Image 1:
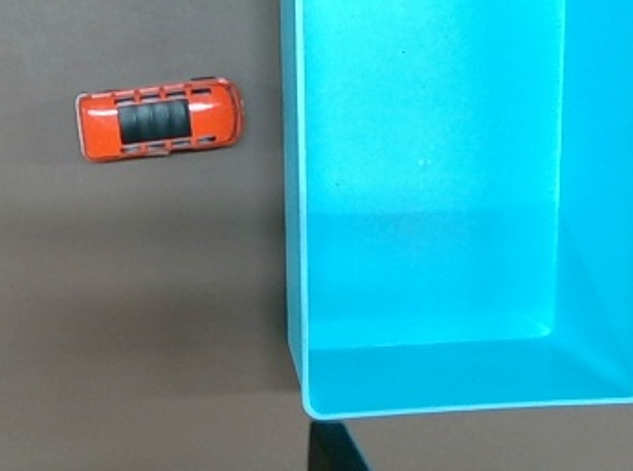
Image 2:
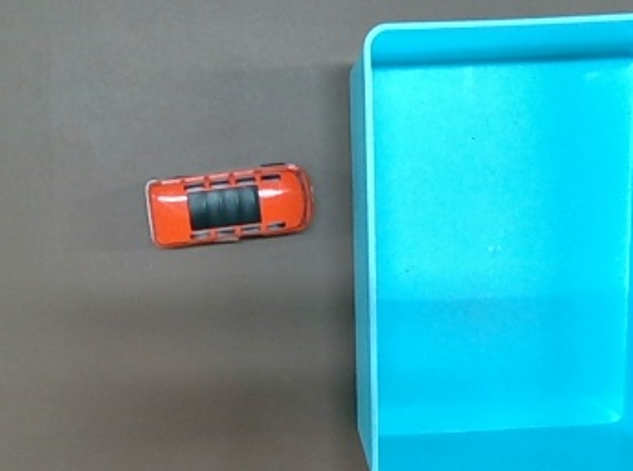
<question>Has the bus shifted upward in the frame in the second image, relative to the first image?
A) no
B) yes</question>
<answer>A)</answer>
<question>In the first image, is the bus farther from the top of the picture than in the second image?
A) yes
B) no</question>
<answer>B)</answer>
